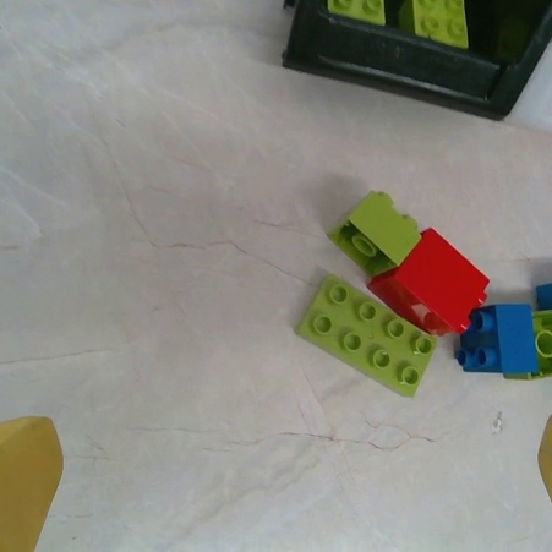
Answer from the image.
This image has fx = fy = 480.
Is the width of the flat lime plate located at (366, 334) under 70 millimetres? Answer in JSON.
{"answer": true}
Considering only horizontal position, should the small lime brick located at (375, 228) be moved right or left to be centred in the frame? Answer in JSON.
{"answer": "left"}
left or right: which way should the flat lime plate located at (366, 334) move to be centred horizontally in the shot? Answer in JSON.
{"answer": "left"}
